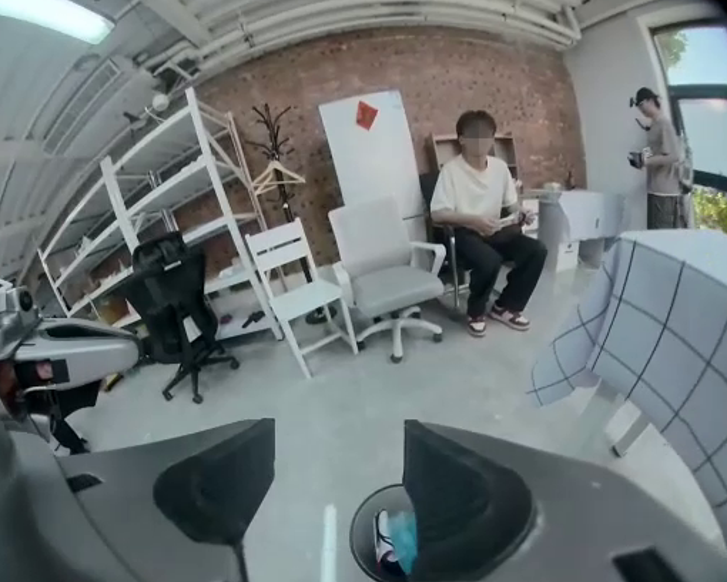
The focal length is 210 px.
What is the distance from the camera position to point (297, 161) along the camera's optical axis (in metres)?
1.765

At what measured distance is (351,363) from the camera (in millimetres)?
1251

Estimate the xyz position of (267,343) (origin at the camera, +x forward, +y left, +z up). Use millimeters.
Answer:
(1646, 797, -425)

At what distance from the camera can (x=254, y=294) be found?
6.879 feet

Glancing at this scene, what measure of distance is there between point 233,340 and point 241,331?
0.367 meters

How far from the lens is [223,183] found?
1.694 metres

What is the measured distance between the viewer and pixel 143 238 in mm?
1707

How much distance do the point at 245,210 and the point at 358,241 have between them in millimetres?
1282

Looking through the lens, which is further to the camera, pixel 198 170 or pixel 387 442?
pixel 198 170

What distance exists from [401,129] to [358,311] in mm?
1379

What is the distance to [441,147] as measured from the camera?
5.864 feet

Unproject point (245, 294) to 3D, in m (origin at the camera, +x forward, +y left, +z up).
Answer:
(2.116, 1.255, -0.016)

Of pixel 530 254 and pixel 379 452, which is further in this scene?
pixel 530 254

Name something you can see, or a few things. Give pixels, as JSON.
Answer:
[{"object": "bin", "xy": [382, 537]}]

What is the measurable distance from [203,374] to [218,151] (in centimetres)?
173.9

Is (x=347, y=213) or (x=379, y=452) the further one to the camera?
(x=347, y=213)

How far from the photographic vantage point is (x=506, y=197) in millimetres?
1216

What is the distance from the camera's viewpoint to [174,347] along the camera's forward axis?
984 millimetres
